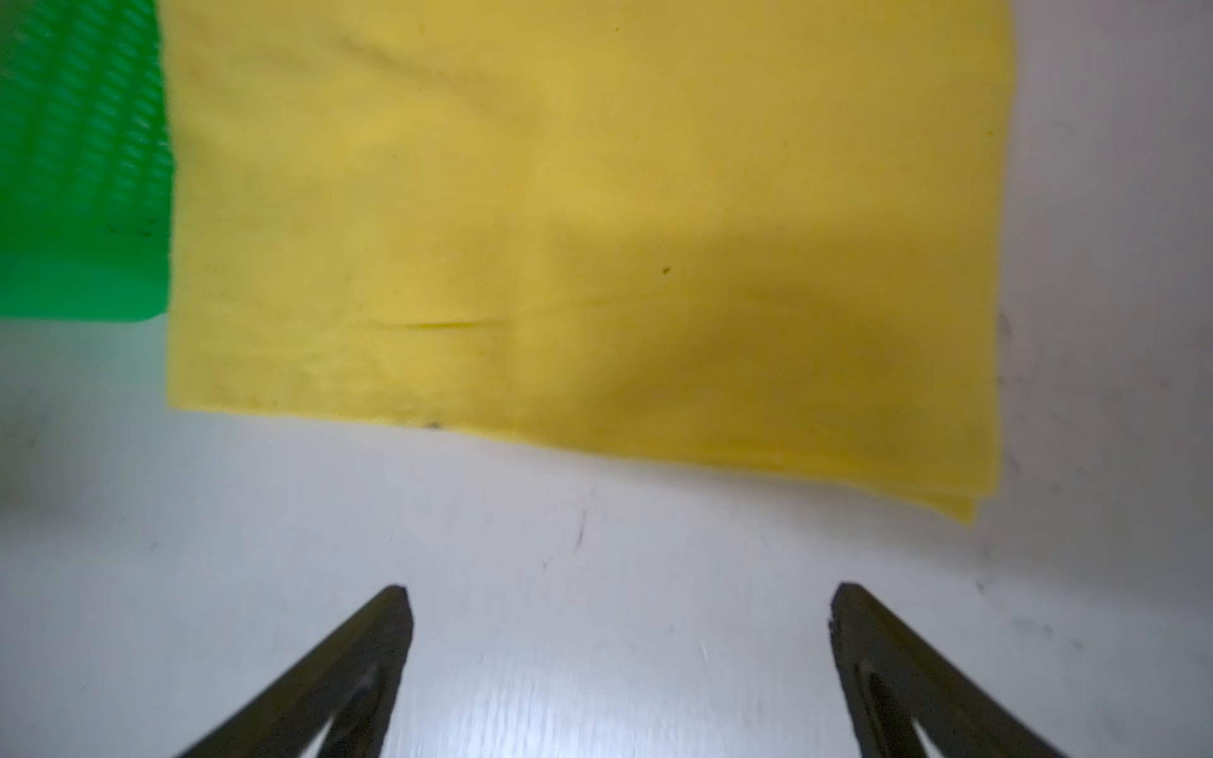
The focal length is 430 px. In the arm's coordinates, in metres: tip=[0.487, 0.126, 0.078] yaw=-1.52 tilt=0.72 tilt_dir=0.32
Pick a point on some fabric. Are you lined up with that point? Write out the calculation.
Fabric: pixel (621, 227)
Going straight down, the gripper lands at: (655, 556)
Gap right in the picture ≈ -0.005 m
Gap up in the picture ≈ 0.106 m
Picture right, in the arm's axes = (cos(yaw), sin(yaw)) = (cos(-1.52), sin(-1.52)) = (0.051, -0.999)
Picture up, in the arm's axes = (-sin(yaw), cos(yaw)) = (0.999, 0.051)
Move = gap right * picture right + gap up * picture up = -0.005 * (0.051, -0.999) + 0.106 * (0.999, 0.051) = (0.106, 0.010) m
Goal = tip + move = (0.487, 0.126) + (0.106, 0.010) = (0.593, 0.136) m
Distance to move = sqrt(0.106^2 + 0.010^2) = 0.106 m
Lined up (within 0.02 m)? 0.106 >= 0.02, so no
